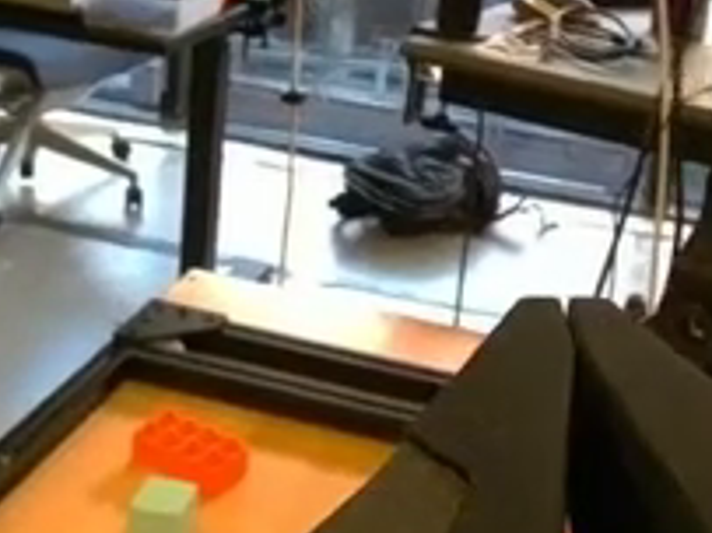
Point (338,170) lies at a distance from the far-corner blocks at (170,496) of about 2.87 m.
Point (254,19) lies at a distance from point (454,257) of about 0.95 m.
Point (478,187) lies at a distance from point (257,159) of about 0.75 m.
